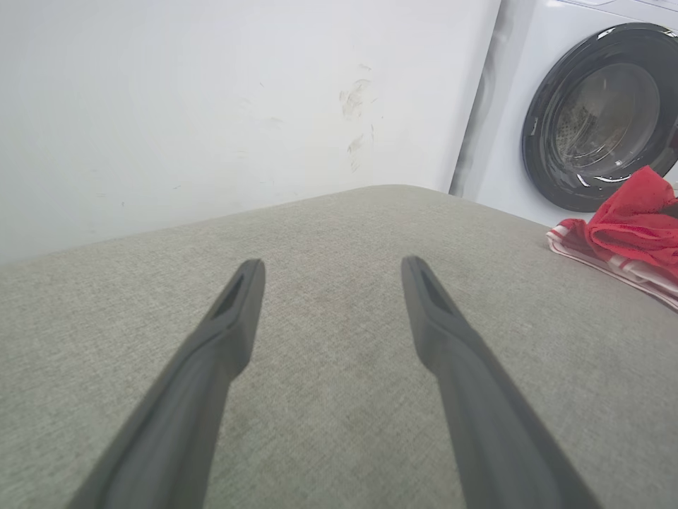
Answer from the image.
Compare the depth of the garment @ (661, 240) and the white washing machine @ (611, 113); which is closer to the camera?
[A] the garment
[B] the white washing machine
A
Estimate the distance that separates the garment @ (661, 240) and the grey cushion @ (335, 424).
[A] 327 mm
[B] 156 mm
A
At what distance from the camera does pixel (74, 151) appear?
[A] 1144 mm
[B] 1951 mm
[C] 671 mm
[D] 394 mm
D
